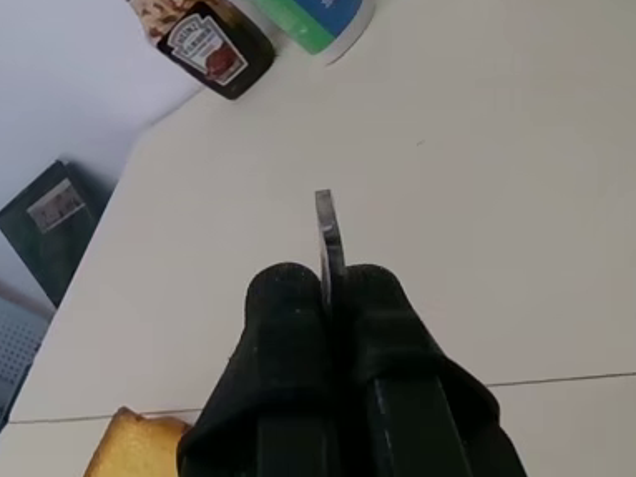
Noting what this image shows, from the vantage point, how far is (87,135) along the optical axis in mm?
874

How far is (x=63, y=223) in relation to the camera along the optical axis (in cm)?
101.7

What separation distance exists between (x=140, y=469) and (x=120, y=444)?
1.49 inches

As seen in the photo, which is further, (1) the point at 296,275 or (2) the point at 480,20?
(2) the point at 480,20

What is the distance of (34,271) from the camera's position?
1.173 meters

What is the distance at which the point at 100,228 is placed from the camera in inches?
29.67

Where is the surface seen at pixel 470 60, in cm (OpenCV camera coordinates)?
(8.3, -9.8, 37.1)

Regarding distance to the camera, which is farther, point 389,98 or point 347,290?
point 389,98

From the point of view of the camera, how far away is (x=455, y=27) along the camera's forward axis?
0.399 m

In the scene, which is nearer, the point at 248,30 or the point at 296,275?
the point at 296,275

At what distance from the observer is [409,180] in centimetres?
35.4

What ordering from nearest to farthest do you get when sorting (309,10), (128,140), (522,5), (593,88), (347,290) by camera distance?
(347,290), (593,88), (522,5), (309,10), (128,140)

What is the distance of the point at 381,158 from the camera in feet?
1.259

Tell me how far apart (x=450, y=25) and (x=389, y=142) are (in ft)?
0.277

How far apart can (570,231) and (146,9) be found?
17.39 inches

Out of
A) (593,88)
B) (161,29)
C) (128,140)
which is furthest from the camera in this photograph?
(128,140)

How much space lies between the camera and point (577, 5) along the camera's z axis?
1.082 feet

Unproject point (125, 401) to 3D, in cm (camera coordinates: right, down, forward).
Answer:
(-14.1, 11.9, 46.7)

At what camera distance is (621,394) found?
212mm

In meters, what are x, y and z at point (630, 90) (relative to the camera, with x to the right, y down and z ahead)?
(0.125, -0.060, 0.276)

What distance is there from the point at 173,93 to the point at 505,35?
0.490 m

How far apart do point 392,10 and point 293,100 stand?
0.103 meters

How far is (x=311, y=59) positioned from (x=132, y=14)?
0.247 meters
